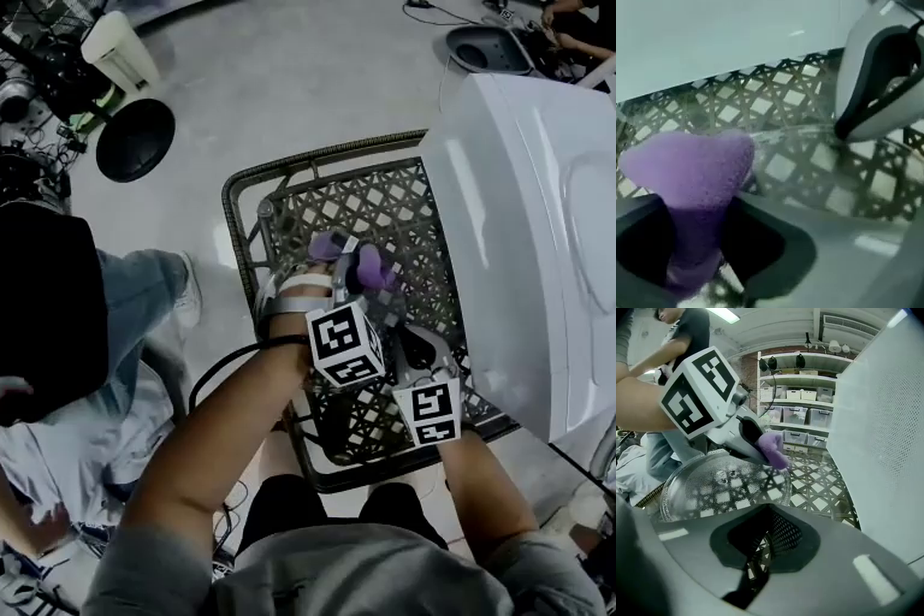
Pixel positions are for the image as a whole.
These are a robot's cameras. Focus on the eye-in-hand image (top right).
How far into the scene is the purple cloth at column 689, row 170, counting from the camera?
[A] 12 centimeters
[B] 7 centimeters
-> [B] 7 centimeters
How far off is the point at column 742, row 96 from whoever took this picture?
[A] 40 centimeters
[B] 6 centimeters
[C] 11 centimeters
[D] 21 centimeters
-> [D] 21 centimeters
Depth reading at the point at column 823, row 109?
[A] 19 centimeters
[B] 38 centimeters
-> [A] 19 centimeters
Compute the depth of the point at column 748, row 50 in camera coordinates.
[A] 7 centimeters
[B] 11 centimeters
[C] 17 centimeters
-> [C] 17 centimeters
Roughly how far is the point at column 726, row 124 from the purple cloth at column 689, row 170 in the actual scene?
[A] 12 centimeters
[B] 24 centimeters
-> [A] 12 centimeters
depth from camera for the point at column 826, row 113
[A] 10 centimeters
[B] 19 centimeters
[C] 68 centimeters
[D] 36 centimeters
-> [B] 19 centimeters
depth of the point at column 726, row 124
[A] 11 centimeters
[B] 19 centimeters
-> [B] 19 centimeters
